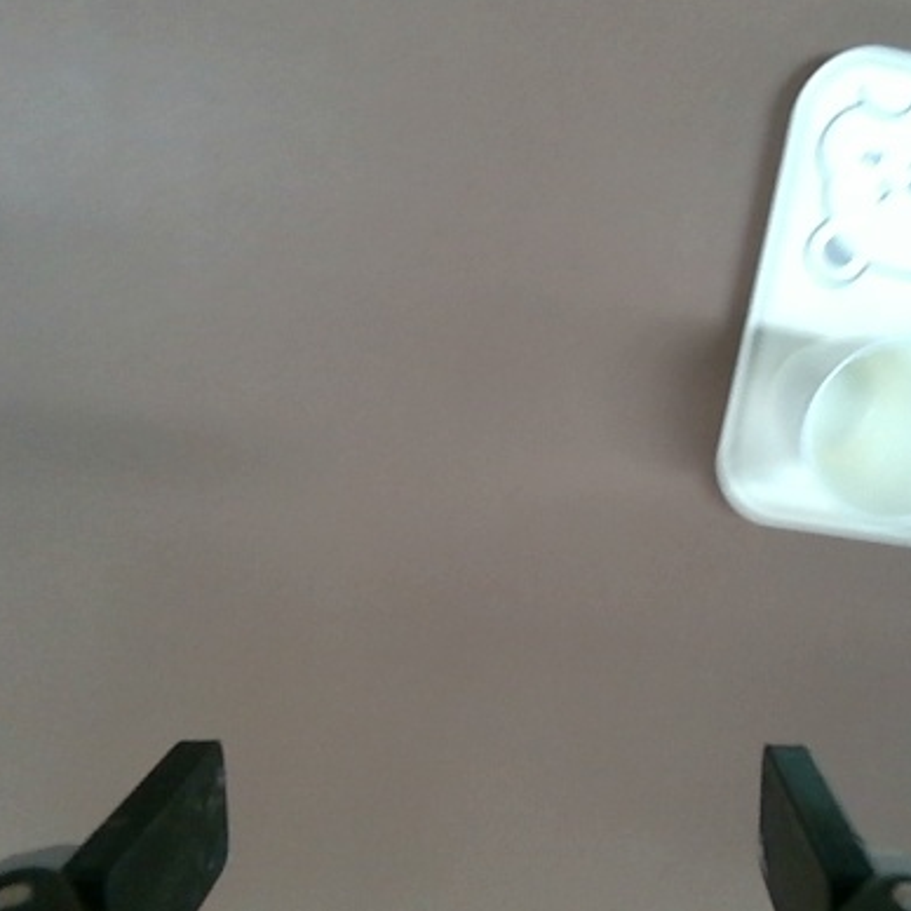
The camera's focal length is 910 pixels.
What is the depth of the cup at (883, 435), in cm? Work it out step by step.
Actual size ≈ 8.4 cm
Opposite edges: (883, 341), (883, 517)
Apparent size = 517 − 341 = 176 px
Depth = focal length × actual size ÷ apparent size = 910 × 8.4 ÷ 176 = 43.4 cm
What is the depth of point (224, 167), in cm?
40.5
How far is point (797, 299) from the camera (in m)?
0.429
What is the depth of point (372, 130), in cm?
40.5
